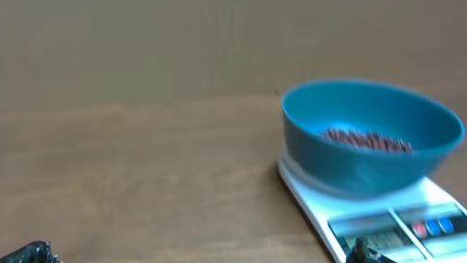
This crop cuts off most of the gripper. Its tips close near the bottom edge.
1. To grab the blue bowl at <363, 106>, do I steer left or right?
right
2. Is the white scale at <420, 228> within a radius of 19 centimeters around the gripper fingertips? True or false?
false
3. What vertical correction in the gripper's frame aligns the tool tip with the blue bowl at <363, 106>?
down: 5.0 centimeters
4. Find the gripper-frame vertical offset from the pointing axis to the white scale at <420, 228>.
down: 12.1 centimeters
